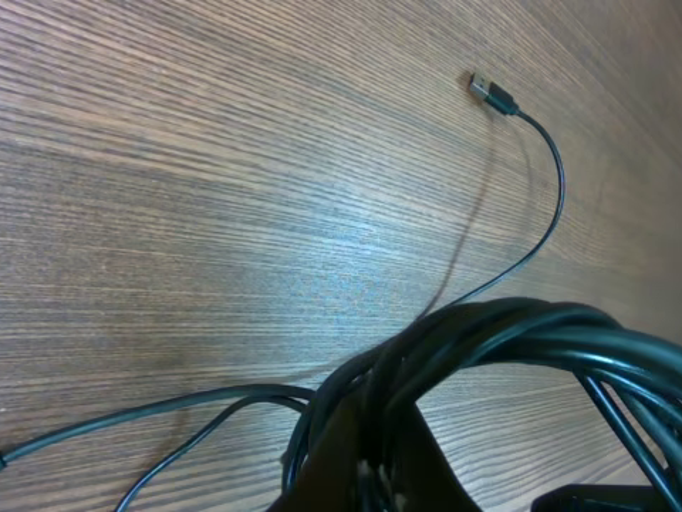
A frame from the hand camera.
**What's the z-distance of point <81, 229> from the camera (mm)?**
Close to 169 mm.

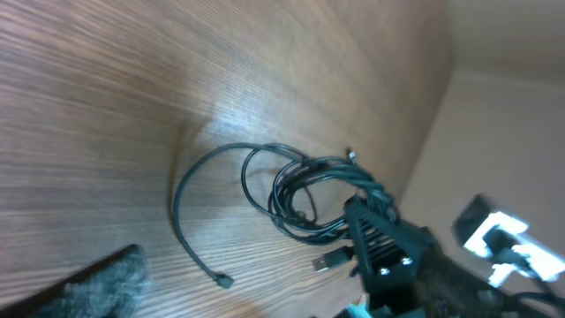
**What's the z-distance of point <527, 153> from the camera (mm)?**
Close to 768 mm.

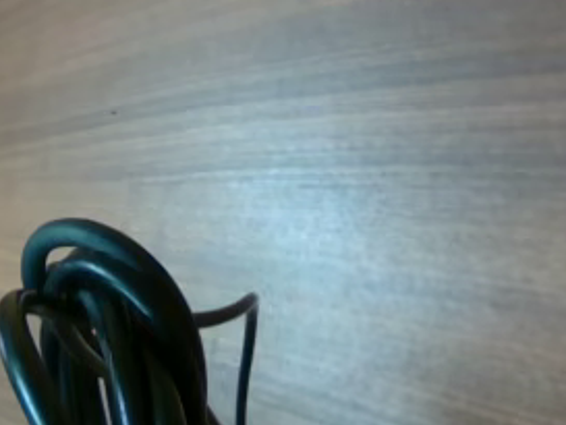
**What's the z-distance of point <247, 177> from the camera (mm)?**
Close to 390 mm.

